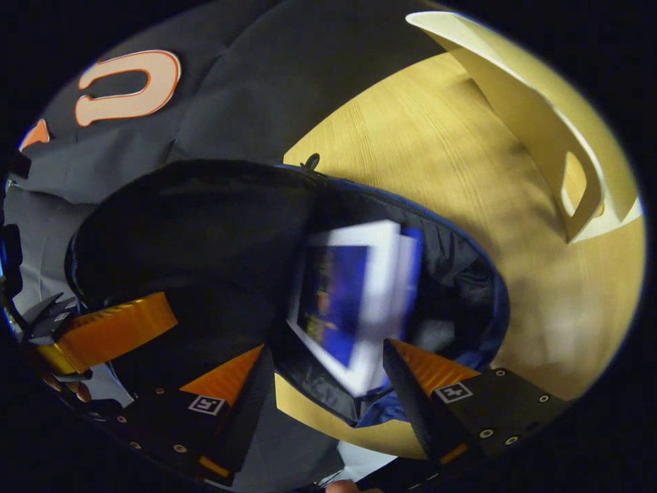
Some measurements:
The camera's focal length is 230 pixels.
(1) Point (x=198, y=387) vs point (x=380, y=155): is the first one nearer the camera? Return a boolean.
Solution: True
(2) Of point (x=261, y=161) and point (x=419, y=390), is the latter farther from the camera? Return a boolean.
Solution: False
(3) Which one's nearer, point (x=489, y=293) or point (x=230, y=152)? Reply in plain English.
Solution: Looks like point (x=489, y=293).
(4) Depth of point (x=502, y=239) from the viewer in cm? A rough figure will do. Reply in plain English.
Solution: I'd estimate 18 cm.
